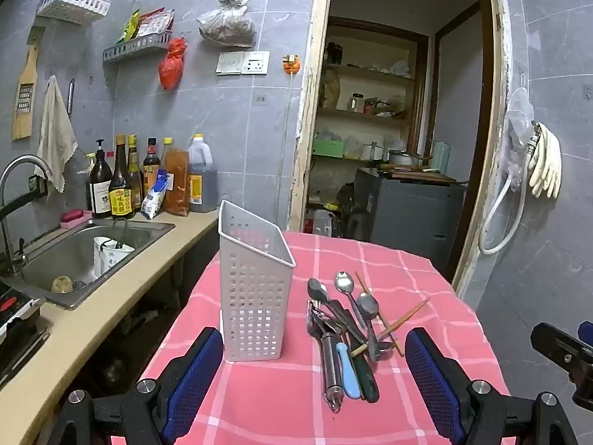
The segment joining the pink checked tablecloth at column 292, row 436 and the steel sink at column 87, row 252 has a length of 78.4 centimetres.
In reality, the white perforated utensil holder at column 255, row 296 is 7.0 centimetres wide.
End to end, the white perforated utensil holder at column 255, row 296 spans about 18.2 centimetres.
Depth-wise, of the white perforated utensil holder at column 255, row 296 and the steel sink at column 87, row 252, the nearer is the white perforated utensil holder.
